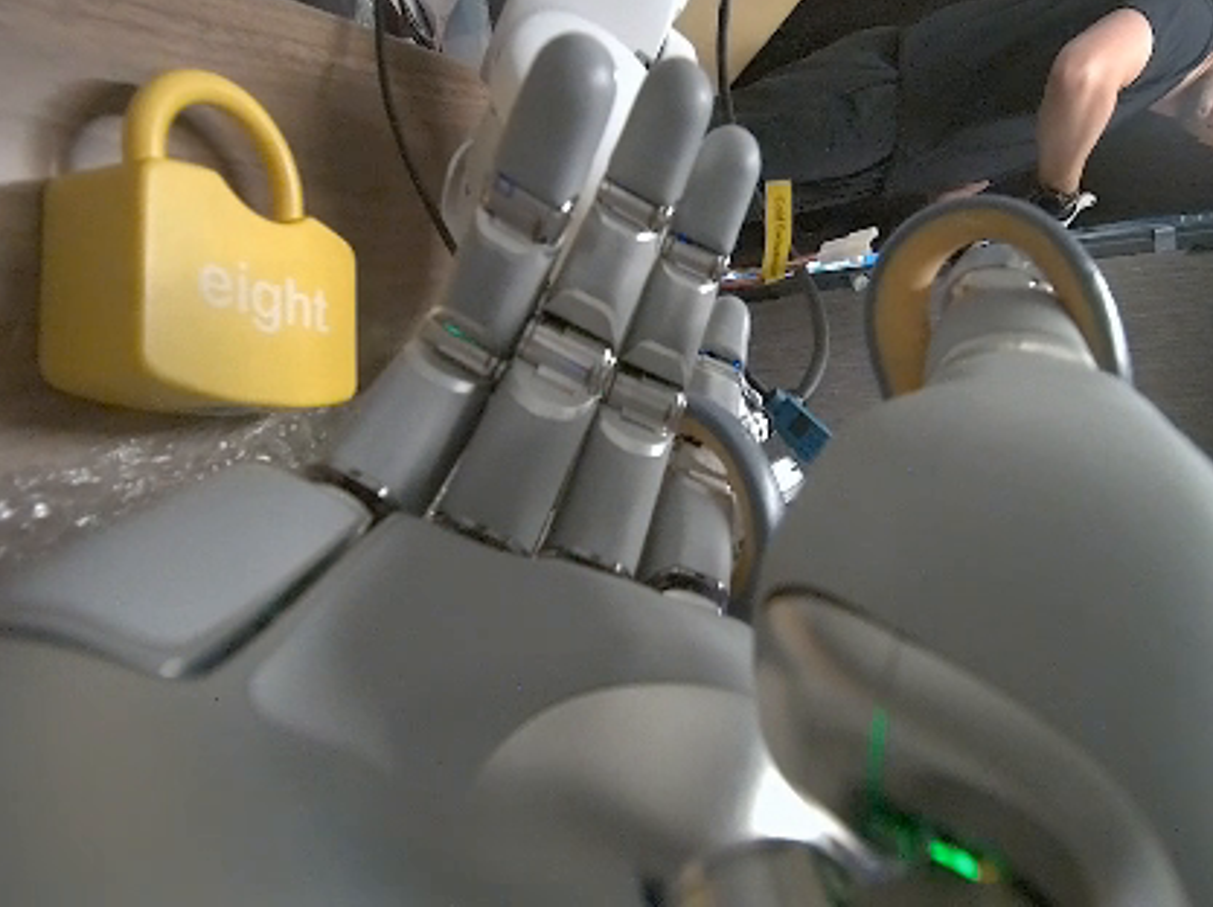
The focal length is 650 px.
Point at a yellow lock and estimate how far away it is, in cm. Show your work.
Position in the image: (193, 286)
Edge pixels: (199, 71), (199, 411)
Span in the image = 411 - 71 = 340 px
True span ~ 8.0 cm
Depth = focal length * true span / span in the image = 650 * 8.0 / 340 = 15.3 cm
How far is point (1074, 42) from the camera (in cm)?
110.0
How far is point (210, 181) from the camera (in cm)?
15.1
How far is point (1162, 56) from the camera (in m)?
1.130
